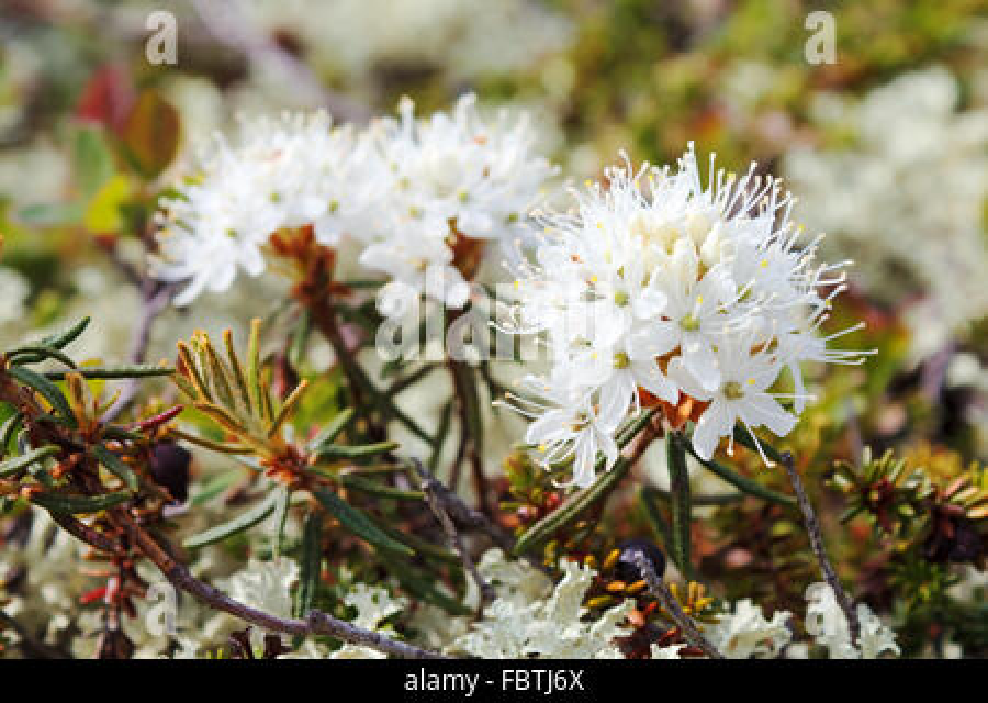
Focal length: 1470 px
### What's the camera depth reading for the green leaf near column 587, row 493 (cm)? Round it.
Roughly 14 cm

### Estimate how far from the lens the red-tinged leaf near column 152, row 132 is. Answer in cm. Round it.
Roughly 20 cm

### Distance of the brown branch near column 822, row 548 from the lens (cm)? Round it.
Roughly 13 cm

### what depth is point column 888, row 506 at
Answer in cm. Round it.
Roughly 15 cm

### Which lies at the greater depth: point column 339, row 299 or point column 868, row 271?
Point column 868, row 271

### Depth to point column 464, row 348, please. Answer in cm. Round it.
Roughly 16 cm

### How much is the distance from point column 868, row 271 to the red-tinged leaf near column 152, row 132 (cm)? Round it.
Roughly 11 cm

